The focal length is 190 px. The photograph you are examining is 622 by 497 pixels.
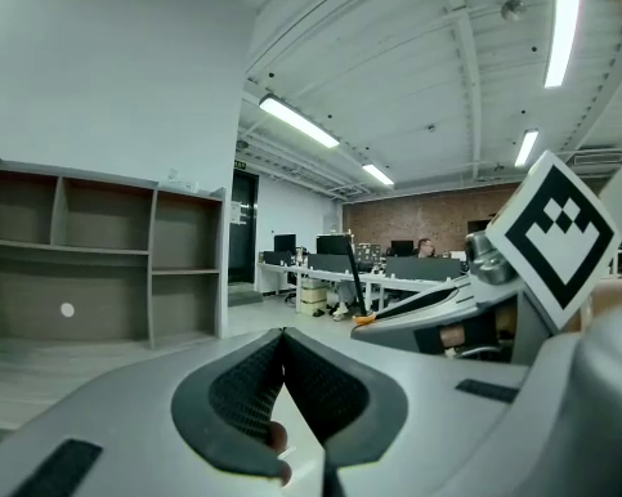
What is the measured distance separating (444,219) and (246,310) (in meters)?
4.612

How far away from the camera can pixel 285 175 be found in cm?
391.1

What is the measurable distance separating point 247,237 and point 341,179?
2.433 meters

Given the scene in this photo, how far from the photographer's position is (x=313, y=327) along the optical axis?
257.1 cm

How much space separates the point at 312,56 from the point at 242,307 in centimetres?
353.8

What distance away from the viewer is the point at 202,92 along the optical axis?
66.3 centimetres

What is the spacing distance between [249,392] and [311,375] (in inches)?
1.15

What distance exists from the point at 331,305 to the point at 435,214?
325.4 cm

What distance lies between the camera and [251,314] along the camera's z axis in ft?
9.339

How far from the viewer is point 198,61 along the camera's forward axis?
61.6 cm

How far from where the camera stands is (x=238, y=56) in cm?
78.2

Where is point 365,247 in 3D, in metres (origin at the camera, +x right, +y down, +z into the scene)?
(0.730, -0.005, 2.647)

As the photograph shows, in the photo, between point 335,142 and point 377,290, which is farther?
point 377,290

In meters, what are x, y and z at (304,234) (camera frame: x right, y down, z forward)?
(-0.151, -0.327, 4.726)

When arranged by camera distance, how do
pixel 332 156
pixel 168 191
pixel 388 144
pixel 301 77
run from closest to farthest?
pixel 168 191 < pixel 301 77 < pixel 388 144 < pixel 332 156

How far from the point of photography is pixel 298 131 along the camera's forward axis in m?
2.621

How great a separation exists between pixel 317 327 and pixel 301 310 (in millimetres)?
616

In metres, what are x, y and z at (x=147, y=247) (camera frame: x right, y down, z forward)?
(-0.587, 0.007, 0.559)

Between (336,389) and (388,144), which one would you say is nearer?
(336,389)

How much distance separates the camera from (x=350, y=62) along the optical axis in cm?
140.8

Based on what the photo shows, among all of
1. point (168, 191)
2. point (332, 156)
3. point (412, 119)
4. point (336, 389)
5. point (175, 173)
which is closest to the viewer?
point (336, 389)

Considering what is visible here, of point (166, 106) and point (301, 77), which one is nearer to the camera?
point (166, 106)

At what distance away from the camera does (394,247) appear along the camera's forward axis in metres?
4.518
